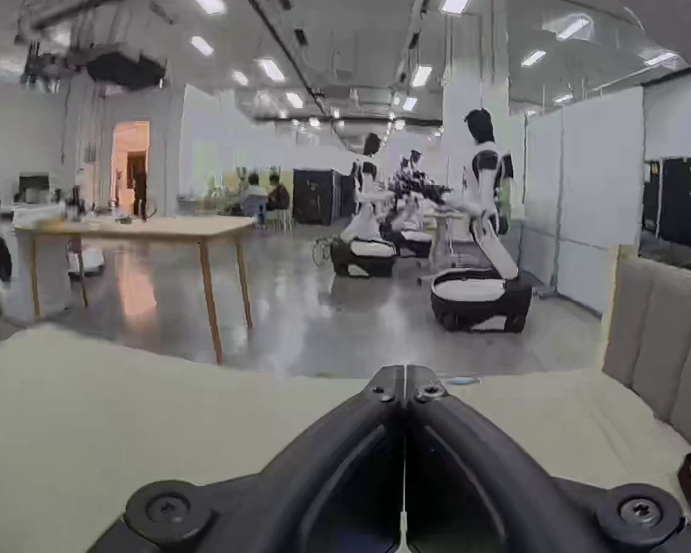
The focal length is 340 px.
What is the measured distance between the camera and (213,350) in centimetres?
214.3

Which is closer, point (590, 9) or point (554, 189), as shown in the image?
point (554, 189)

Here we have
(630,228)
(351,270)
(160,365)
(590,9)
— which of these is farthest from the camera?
(590,9)

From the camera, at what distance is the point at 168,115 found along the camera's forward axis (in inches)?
238.17

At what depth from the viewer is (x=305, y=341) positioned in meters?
2.314

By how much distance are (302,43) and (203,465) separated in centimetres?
980.7

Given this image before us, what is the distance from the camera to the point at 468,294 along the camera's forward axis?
2.173 m

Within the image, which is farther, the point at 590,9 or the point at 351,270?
the point at 590,9

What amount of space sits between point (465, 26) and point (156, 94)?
6345 mm

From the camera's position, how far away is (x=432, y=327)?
96.01 inches

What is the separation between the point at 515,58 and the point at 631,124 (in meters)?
6.103

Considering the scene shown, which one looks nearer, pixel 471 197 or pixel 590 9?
pixel 471 197

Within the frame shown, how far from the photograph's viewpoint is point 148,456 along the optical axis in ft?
1.891

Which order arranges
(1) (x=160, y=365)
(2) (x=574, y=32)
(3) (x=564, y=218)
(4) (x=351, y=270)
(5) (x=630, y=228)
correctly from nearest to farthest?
(1) (x=160, y=365), (5) (x=630, y=228), (3) (x=564, y=218), (4) (x=351, y=270), (2) (x=574, y=32)

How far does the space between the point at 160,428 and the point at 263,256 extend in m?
4.467

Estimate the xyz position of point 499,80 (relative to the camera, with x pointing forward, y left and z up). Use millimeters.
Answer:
(4721, -2536, 3291)

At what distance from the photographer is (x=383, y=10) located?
5924 mm

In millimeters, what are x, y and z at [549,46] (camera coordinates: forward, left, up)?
(5542, -4462, 5126)

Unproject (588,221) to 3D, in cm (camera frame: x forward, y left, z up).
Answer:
(226.3, -193.9, 39.2)

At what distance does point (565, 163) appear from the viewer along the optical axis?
2494mm

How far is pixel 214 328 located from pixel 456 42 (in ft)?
19.029

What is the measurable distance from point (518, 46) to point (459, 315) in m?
7.079

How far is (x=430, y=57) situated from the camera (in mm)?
6360
